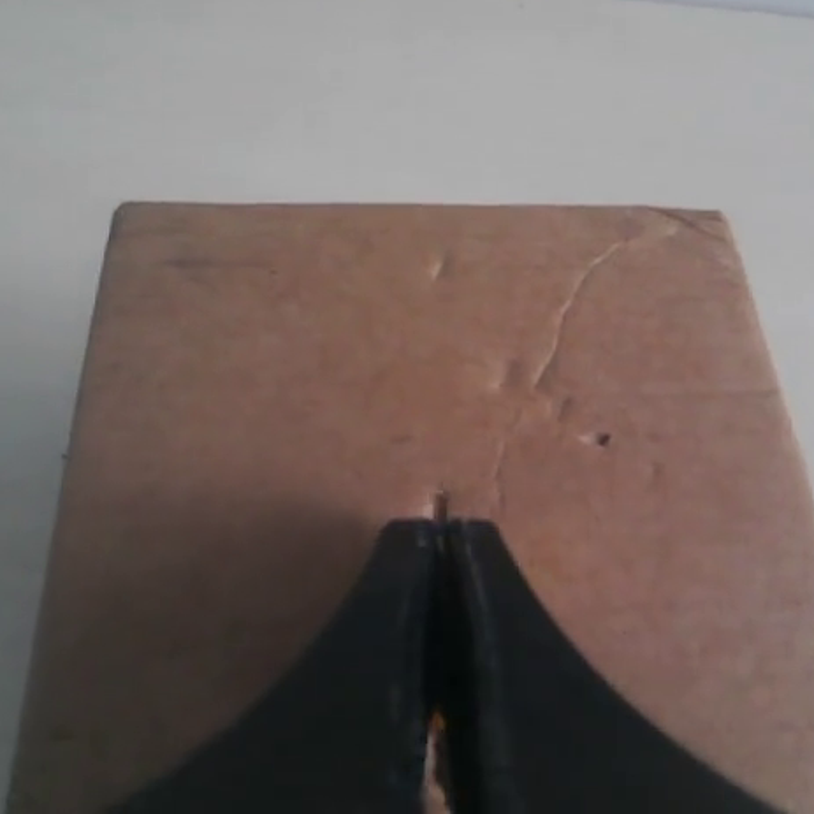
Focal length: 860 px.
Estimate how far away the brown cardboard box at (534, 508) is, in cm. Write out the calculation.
True size: about 13.1 cm
Edges: (60, 508), (813, 508)
Size in the image = 813 - 60 = 753 px
Depth = focal length * true size / size in the image = 860 * 13.1 / 753 = 15.0 cm
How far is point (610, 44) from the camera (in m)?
0.384
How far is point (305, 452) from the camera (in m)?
0.155
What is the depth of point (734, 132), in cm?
36.2
